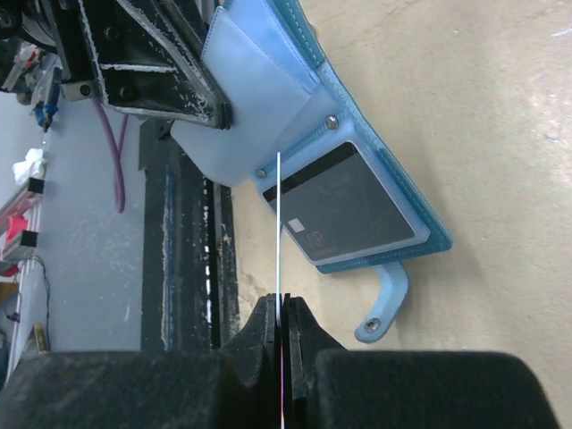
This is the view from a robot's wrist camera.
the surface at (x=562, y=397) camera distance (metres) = 0.165
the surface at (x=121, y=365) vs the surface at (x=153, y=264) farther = surface at (x=153, y=264)
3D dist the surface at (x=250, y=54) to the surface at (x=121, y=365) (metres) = 0.159
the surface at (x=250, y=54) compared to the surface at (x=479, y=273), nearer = surface at (x=250, y=54)
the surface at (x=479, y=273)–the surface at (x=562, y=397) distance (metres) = 0.063
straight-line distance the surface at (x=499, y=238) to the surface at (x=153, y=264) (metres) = 0.335
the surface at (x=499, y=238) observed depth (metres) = 0.195
